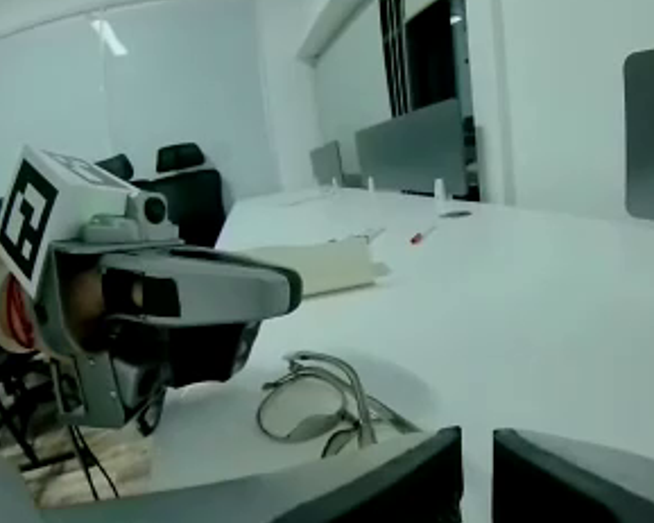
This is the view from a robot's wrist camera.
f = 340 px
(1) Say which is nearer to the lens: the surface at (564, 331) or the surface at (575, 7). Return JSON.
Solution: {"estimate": "surface at (564, 331)"}
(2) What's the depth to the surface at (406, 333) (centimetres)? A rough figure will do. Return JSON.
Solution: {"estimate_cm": 27}
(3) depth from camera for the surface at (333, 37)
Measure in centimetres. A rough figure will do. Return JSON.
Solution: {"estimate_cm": 213}
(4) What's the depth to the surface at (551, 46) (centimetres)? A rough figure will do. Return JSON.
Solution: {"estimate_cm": 53}
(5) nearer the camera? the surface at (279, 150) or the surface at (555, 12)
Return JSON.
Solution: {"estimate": "surface at (555, 12)"}
